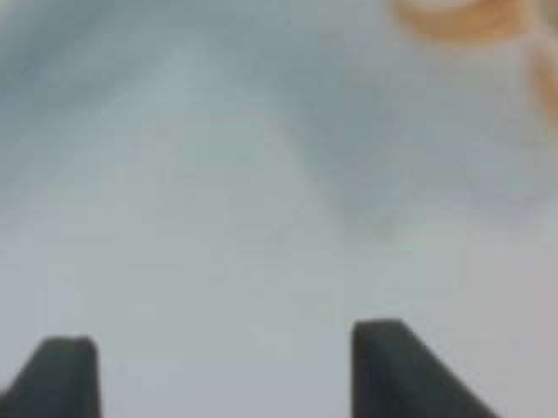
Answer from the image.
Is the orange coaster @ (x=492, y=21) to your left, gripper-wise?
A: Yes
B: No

B: No

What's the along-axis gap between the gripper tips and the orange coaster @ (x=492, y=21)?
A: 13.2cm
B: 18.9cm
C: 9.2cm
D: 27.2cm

D: 27.2cm

